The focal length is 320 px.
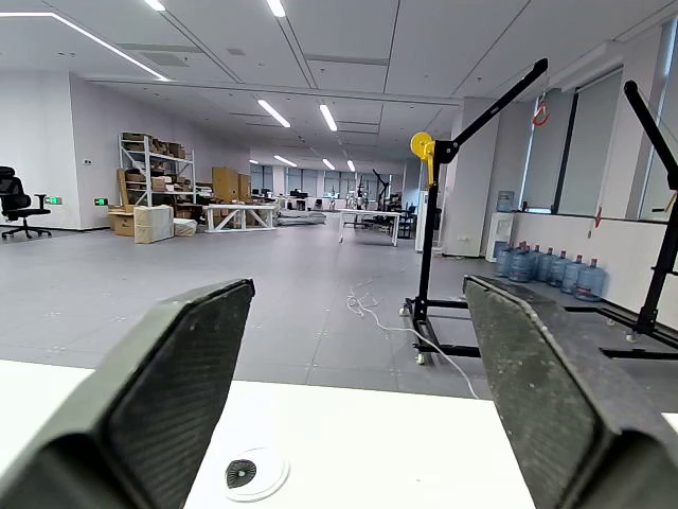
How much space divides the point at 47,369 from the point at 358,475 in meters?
0.42

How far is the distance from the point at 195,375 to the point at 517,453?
0.239 feet

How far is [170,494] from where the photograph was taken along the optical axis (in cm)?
6.1

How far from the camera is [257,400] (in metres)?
0.38

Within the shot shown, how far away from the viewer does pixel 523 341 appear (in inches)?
2.73

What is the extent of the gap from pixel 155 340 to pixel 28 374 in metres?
0.51

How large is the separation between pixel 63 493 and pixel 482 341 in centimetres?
9.1

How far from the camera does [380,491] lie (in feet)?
0.90

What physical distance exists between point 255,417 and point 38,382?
0.901ft

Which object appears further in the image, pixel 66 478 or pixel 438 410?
pixel 438 410

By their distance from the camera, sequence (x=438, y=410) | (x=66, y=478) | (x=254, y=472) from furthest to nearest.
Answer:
(x=438, y=410) > (x=254, y=472) > (x=66, y=478)

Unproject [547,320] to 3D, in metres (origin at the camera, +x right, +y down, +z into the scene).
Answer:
(0.039, 0.010, 0.065)

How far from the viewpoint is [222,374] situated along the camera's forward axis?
81mm

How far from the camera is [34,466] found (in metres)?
0.04

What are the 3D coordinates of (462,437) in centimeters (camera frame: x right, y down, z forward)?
(11.8, 17.8, 34.3)

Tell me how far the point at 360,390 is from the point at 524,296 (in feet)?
1.22

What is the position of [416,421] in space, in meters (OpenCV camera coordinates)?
(0.074, 0.171, 0.364)

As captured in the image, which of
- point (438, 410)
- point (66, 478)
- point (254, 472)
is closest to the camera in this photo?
point (66, 478)

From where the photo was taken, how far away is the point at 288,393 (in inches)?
15.63

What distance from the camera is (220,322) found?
80mm

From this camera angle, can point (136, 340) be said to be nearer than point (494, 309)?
Yes

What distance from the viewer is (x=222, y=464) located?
0.948 feet

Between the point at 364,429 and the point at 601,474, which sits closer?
the point at 601,474
